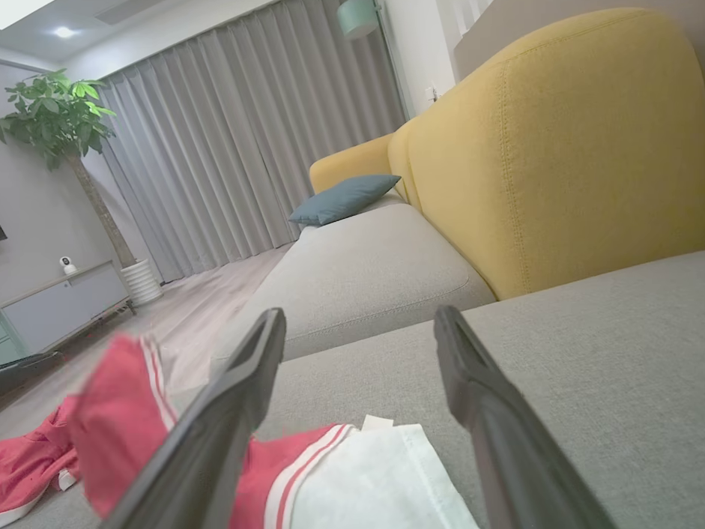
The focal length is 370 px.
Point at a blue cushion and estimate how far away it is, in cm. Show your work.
Pixel: (356, 192)
Endpoints: (297, 223), (393, 175)
Apparent size = sqrt((393 - 297)**2 + (223 - 175)**2) = 107 px
Real size ~ 52.0 cm
Depth = focal length * real size / apparent size = 370 * 52.0 / 107 = 179.8 cm
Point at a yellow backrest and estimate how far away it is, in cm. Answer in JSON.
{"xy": [552, 160], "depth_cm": 49.6}
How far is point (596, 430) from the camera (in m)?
0.234
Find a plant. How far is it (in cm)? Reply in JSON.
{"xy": [56, 123], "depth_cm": 283.8}
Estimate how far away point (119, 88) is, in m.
3.520
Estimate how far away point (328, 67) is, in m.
3.367
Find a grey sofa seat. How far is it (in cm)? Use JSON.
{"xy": [665, 357], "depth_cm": 27.2}
